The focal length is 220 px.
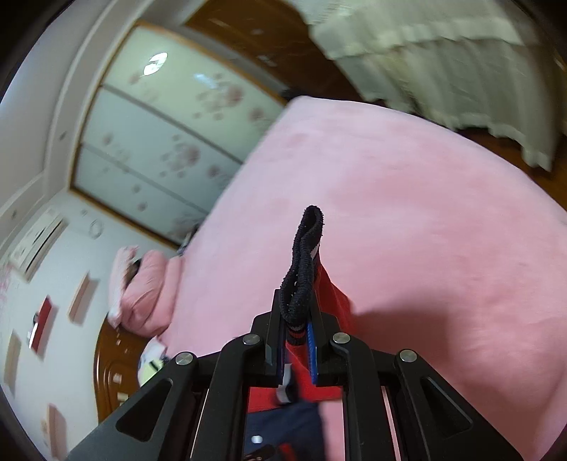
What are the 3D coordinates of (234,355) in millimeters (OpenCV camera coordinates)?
(-20, 41, 70)

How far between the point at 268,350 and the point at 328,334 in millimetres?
26

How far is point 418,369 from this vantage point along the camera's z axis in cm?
5.8

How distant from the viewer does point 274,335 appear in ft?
0.28

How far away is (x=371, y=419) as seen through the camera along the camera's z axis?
0.04 meters

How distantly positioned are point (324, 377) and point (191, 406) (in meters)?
0.05

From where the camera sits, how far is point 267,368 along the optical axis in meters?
0.07

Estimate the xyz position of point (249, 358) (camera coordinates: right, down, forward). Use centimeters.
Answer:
(-1.5, 4.4, 7.3)

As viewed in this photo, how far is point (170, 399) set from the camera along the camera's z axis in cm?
4.7

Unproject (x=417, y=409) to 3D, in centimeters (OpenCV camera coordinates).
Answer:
(3.8, 5.0, 4.2)

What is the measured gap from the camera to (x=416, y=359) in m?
0.06

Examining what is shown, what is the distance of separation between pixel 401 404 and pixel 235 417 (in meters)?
0.05

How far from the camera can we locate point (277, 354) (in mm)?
77

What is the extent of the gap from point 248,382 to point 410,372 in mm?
58

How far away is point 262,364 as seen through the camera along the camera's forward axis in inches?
2.83

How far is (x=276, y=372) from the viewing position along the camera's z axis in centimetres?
6.9
